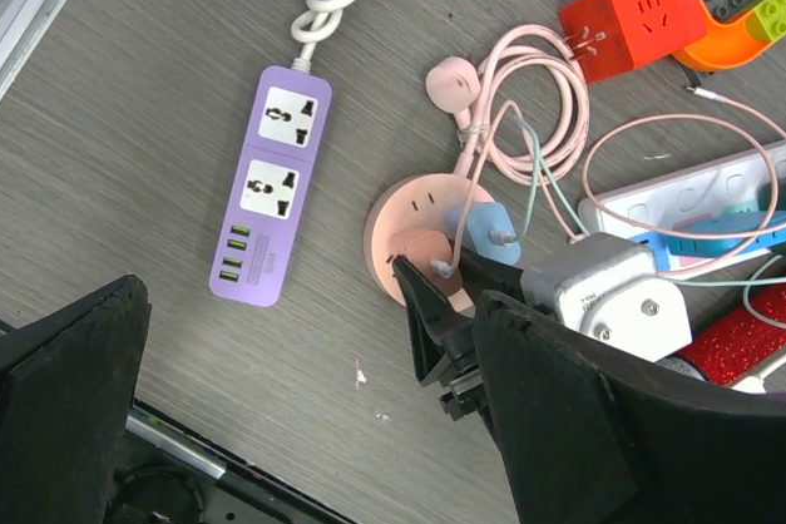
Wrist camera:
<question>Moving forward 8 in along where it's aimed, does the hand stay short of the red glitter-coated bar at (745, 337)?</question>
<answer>No.</answer>
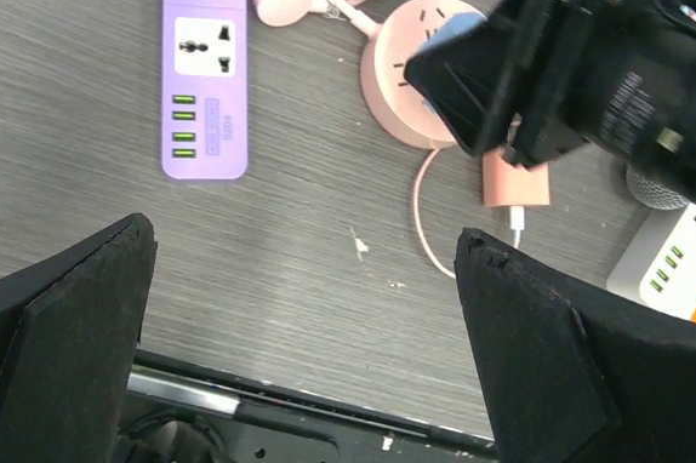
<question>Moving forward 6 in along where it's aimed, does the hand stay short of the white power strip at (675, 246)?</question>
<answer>No.</answer>
